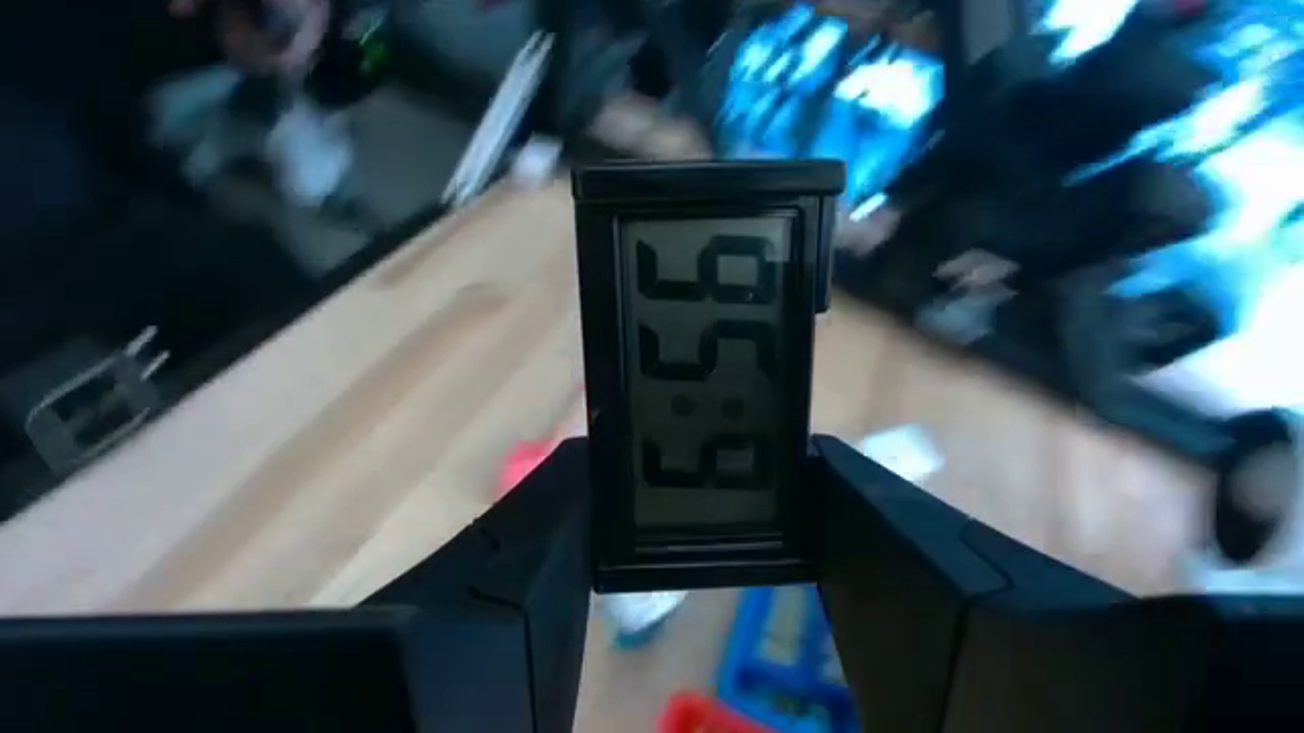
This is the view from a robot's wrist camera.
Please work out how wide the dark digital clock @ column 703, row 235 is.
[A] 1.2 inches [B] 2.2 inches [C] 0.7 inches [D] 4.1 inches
[A] 1.2 inches
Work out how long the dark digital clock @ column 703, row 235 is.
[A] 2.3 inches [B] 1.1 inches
[A] 2.3 inches
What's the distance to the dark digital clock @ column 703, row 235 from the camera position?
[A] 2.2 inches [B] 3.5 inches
[B] 3.5 inches
